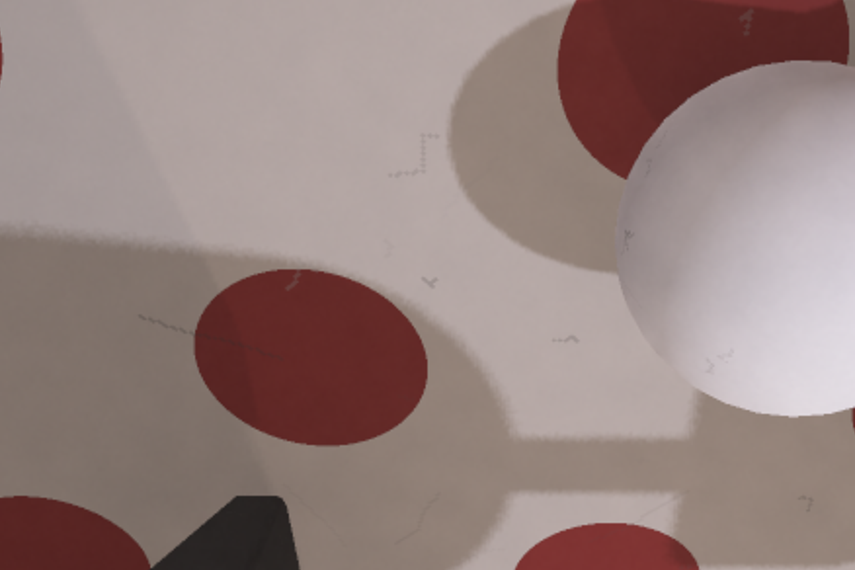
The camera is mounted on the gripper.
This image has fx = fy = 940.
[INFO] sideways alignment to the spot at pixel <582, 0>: 1.3 centimetres to the left.
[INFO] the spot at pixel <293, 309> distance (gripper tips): 5.2 centimetres.
